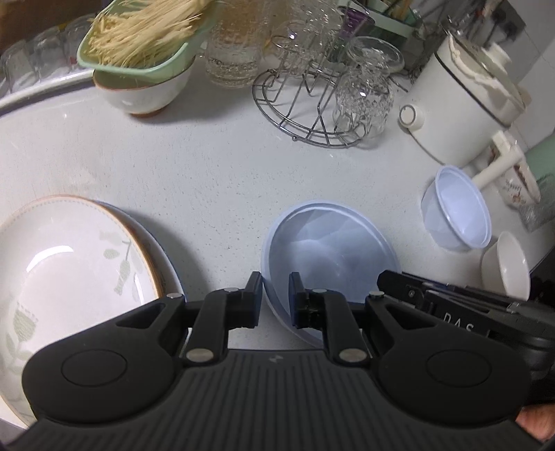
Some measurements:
Estimate depth: the large pale-blue plastic bowl at pixel (330,250). Use a full sentence. -> The large pale-blue plastic bowl at pixel (330,250) is at a depth of 0.217 meters.
Range to the white electric pot at pixel (461,103)? Use a full sentence. -> The z-distance from the camera to the white electric pot at pixel (461,103) is 0.266 meters.
Does the point at (141,414) fall at a range of less than 0.02 meters from the camera? (Y/N) -> N.
Distance between the white electric pot at pixel (461,103) and the large pale-blue plastic bowl at pixel (330,250) please
Use a full sentence. -> The direct distance between the white electric pot at pixel (461,103) and the large pale-blue plastic bowl at pixel (330,250) works out to 0.283 meters.
What's the camera depth reading for the point at (310,34)? Use a full sentence. -> The range from the camera to the point at (310,34) is 0.263 meters.
Estimate depth: the point at (392,18). Use a full sentence. -> The distance from the camera to the point at (392,18) comes out to 0.300 meters.
depth of the point at (76,76)
Use a full sentence. -> In camera coordinates, the point at (76,76) has a depth of 0.244 meters.
